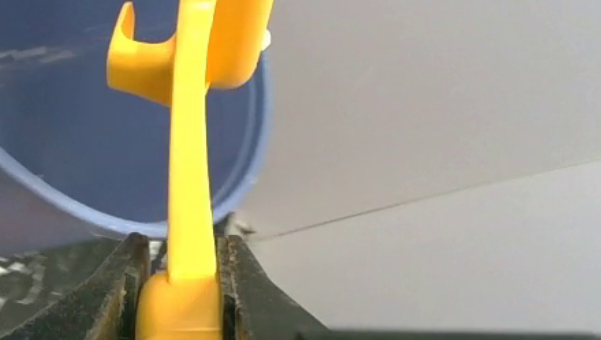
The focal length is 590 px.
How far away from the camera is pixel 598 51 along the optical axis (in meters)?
0.563

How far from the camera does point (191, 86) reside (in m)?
0.151

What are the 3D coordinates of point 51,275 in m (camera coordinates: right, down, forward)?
(-0.224, 0.095, 0.504)

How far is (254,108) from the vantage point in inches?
13.80

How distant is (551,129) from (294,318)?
1.926ft

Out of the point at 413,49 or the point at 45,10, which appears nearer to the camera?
the point at 45,10

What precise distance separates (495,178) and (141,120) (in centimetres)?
42.6

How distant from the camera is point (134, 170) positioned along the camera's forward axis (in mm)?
362

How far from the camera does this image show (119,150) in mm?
378

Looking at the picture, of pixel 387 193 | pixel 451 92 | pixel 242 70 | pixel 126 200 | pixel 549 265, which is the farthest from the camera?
pixel 387 193

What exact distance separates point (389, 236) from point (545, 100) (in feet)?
0.700

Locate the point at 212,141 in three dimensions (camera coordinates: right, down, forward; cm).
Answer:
(-5.3, -1.7, 34.8)

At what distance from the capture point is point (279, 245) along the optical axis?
780 mm

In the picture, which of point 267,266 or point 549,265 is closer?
point 549,265

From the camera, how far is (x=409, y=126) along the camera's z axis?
0.647 m

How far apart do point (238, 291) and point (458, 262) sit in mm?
550

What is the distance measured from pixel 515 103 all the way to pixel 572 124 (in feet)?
0.192

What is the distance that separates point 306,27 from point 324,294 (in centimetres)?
29.2

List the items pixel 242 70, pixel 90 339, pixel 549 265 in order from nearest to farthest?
pixel 90 339 < pixel 242 70 < pixel 549 265

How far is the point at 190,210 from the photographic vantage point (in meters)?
0.123

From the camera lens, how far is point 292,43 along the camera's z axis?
60.6 cm

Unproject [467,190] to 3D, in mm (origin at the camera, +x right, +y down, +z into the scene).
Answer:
(181, 23, 686)

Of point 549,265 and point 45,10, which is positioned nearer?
point 45,10
